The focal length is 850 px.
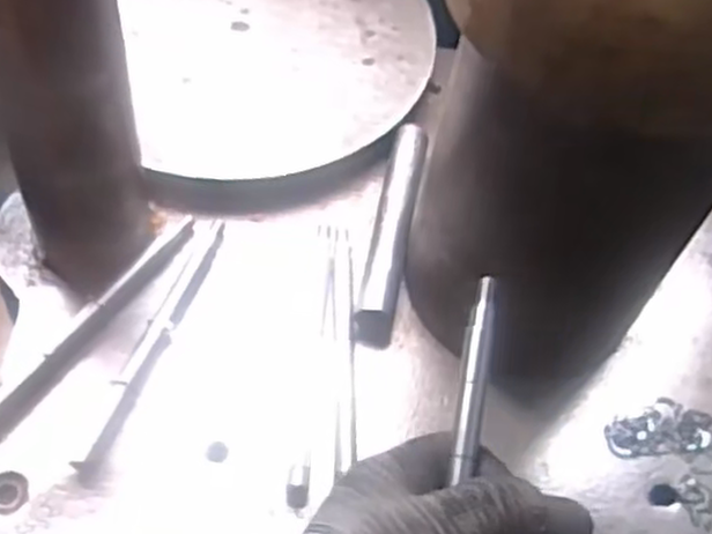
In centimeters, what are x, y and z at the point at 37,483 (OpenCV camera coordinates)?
(-15.3, 10.3, 39.3)

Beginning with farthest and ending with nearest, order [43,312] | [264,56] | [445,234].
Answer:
[264,56] > [43,312] > [445,234]

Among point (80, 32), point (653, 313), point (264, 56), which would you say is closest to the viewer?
point (80, 32)

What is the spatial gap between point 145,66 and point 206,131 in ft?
0.202

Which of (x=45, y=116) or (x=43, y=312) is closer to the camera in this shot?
(x=45, y=116)

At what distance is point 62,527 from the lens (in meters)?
0.384

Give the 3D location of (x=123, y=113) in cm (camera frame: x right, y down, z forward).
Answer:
(-11.0, -7.1, 40.7)

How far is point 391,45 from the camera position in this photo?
0.567m

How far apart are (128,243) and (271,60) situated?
0.161 metres

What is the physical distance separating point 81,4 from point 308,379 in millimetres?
203

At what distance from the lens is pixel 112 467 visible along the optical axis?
0.405 meters

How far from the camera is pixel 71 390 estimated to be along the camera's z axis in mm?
419

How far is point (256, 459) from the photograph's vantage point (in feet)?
1.343

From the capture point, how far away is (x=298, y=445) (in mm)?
413

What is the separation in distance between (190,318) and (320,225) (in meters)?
0.093

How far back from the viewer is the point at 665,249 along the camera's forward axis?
0.419 metres

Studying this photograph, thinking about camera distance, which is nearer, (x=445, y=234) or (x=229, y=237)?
(x=445, y=234)

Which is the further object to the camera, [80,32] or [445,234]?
[445,234]

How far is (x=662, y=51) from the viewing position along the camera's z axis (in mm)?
283

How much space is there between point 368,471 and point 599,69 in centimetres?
16.6

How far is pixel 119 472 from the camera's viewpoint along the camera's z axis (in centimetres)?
40.4

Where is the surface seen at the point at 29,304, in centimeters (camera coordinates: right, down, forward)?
(-17.7, 2.0, 45.3)

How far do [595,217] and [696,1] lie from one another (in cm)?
11.0
